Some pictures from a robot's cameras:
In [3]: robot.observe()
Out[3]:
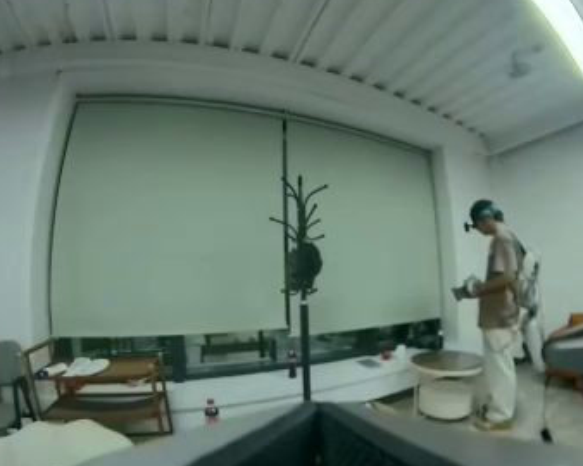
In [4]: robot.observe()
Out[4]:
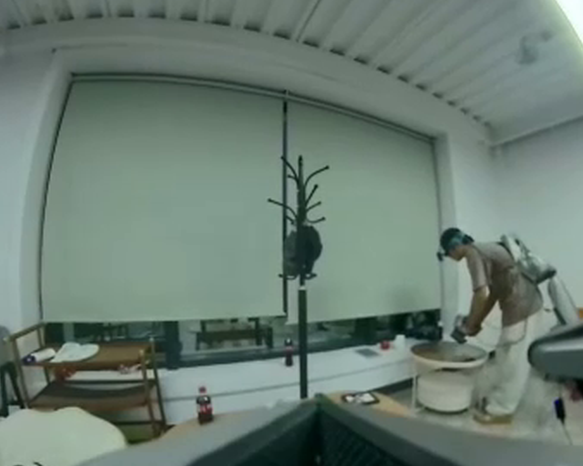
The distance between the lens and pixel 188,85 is 183 centimeters.
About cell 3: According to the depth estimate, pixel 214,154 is 192 centimeters from the camera.
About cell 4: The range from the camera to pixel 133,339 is 180 centimeters.
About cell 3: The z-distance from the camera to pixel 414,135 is 245 centimeters.
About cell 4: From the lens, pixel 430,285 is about 233 centimeters away.
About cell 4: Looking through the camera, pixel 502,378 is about 120 centimeters away.
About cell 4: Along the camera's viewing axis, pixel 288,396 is 155 centimeters out.
